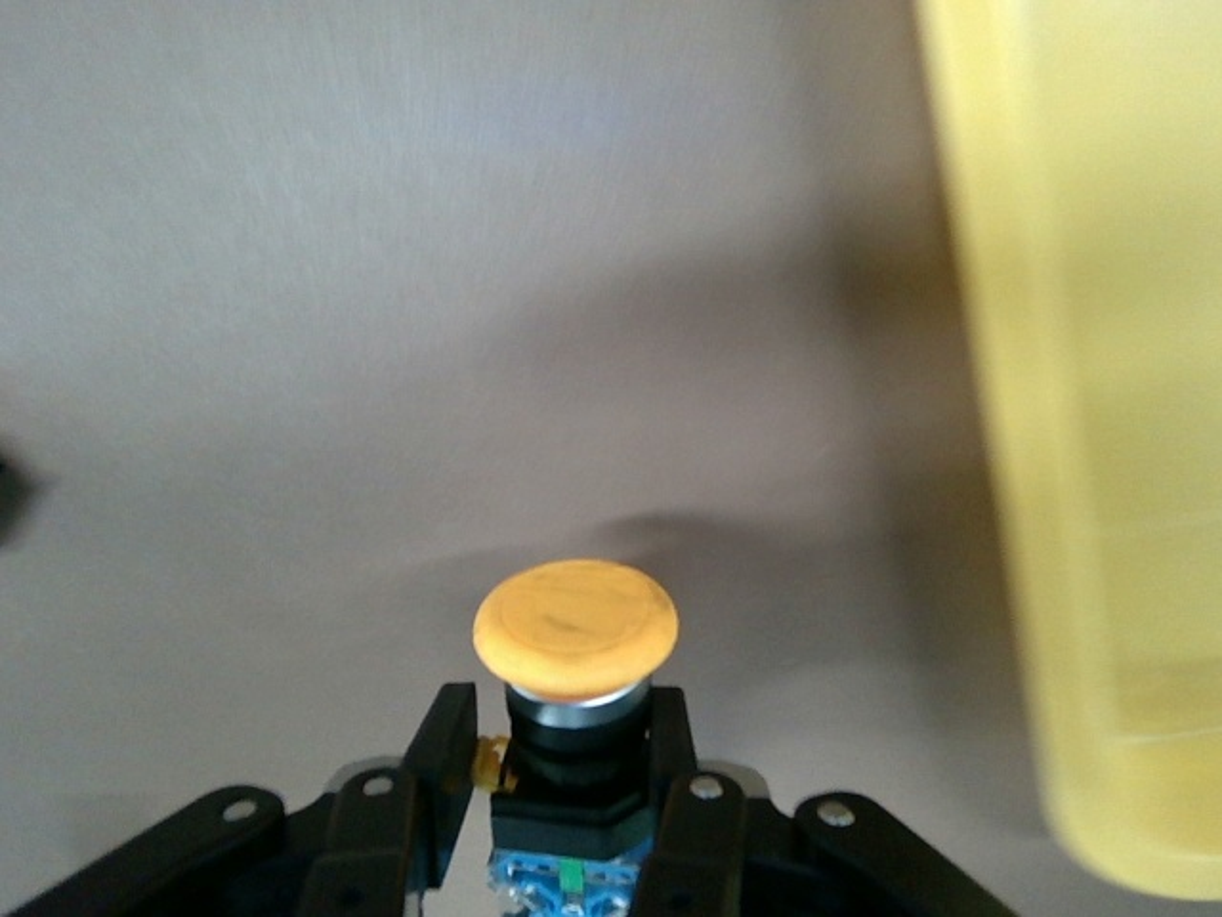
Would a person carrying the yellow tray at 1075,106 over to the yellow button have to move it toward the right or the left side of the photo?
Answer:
left
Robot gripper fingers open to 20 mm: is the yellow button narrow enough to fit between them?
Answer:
no
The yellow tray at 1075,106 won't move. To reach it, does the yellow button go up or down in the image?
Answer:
up
